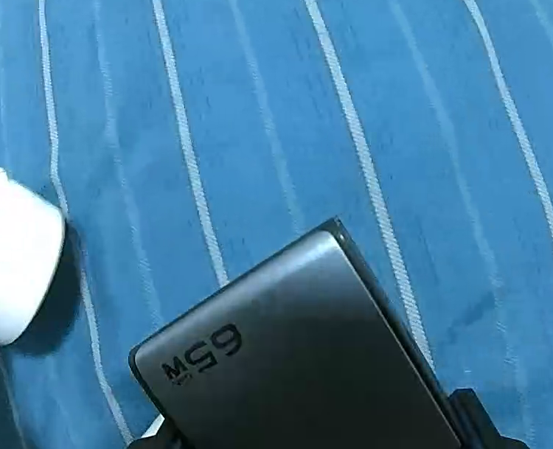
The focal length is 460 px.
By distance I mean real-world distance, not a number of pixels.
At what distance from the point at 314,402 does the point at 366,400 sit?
0.037 feet

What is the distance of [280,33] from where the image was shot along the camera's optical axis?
0.595ft

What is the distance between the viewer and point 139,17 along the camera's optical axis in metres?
0.19

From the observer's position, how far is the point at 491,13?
16.8 cm

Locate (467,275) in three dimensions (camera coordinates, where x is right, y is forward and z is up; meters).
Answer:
(0.073, 0.162, -0.019)

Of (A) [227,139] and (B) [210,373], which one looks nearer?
(B) [210,373]

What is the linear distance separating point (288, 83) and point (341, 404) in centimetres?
13.0

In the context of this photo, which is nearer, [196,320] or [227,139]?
[196,320]

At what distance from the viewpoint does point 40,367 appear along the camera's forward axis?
0.615 ft

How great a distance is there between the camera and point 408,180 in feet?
0.55

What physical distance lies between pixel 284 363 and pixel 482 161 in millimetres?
120

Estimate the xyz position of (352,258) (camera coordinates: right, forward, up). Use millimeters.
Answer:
(15, 92, -7)

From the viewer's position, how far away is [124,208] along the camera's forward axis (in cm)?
18.6

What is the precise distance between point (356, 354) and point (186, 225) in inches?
4.22

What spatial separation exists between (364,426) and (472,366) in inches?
3.53

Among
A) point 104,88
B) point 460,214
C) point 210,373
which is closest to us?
point 210,373

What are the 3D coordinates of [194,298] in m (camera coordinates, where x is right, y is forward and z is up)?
(-0.033, 0.178, -0.029)

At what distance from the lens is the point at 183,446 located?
9.3cm

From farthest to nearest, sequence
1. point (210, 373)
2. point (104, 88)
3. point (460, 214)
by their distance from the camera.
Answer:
point (104, 88) > point (460, 214) > point (210, 373)

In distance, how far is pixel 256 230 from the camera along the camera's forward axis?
0.18 meters

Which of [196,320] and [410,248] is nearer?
[196,320]

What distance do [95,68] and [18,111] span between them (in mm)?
49

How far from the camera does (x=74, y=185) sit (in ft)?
0.63
